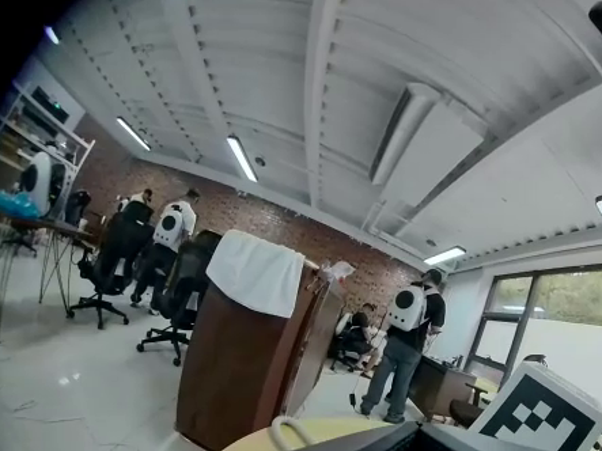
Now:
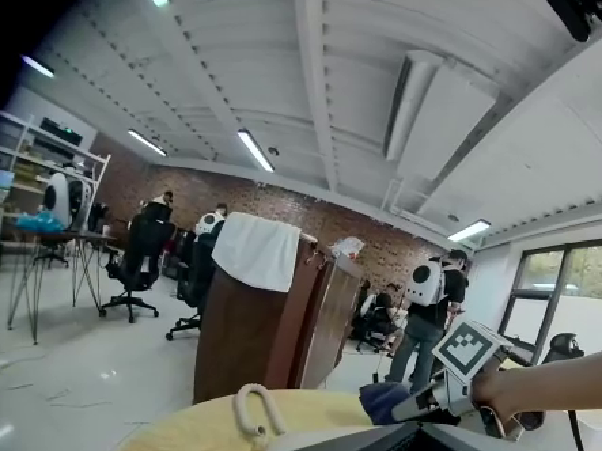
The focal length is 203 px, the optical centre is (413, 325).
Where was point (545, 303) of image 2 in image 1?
[515, 325]
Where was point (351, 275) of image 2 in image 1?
[337, 297]
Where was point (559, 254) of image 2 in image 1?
[527, 279]
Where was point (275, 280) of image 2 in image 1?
[276, 305]
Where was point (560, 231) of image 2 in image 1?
[530, 259]
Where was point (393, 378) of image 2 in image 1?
[371, 399]
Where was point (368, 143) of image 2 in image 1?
[356, 165]
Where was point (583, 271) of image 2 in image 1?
[549, 294]
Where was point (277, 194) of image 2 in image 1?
[257, 205]
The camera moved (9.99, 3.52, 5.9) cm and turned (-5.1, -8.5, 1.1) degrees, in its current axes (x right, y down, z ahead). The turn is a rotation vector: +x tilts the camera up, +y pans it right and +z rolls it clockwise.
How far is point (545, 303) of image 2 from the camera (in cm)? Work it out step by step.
In image 1: (515, 325)
Lens distortion: too large to triangulate
Estimated depth ≈ 271.1 cm
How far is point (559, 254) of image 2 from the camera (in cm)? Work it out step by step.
In image 1: (527, 279)
Lens distortion: too large to triangulate
Estimated depth ≈ 264.2 cm
